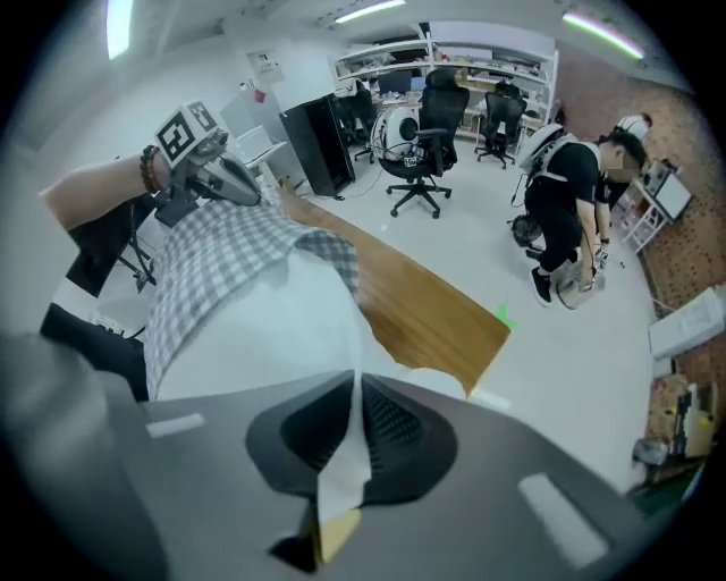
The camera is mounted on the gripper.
**Question:** Which of the two, point (x=254, y=201) or point (x=317, y=193), is further from the camera?
(A) point (x=317, y=193)
(B) point (x=254, y=201)
**Answer:** A

**Question:** How far away from the viewer does point (x=407, y=358) sit?
(A) 5.3 cm
(B) 8.9 cm
(C) 15.1 cm
(D) 25.4 cm
**Answer:** D

**Question:** Figure out whether point (x=452, y=145) or point (x=343, y=156) is nearer the camera.
(A) point (x=343, y=156)
(B) point (x=452, y=145)
**Answer:** B

**Question:** Distance of point (x=343, y=156) relative to point (x=407, y=358)?
(A) 101.1 cm
(B) 203.9 cm
**Answer:** B

